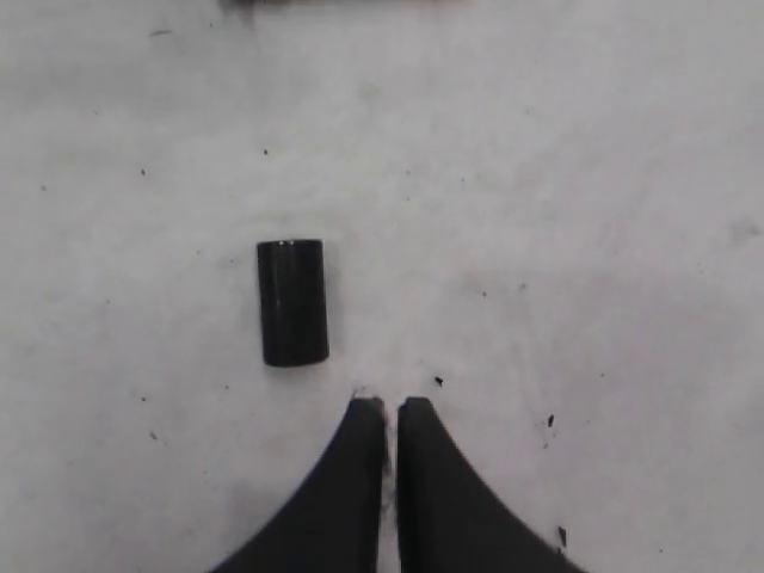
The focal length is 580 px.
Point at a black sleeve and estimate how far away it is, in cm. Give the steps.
Position in the image: (291, 302)
Edge pixels: (289, 239), (296, 366)
Size in the image = √((296 − 289)² + (366 − 239)²) = 127 px
Physical size ≈ 3.5 cm
Depth = focal length × physical size / size in the image = 580 × 3.5 / 127 = 16.0 cm
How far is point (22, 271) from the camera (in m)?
0.16
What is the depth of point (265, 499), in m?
0.17
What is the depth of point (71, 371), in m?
0.16
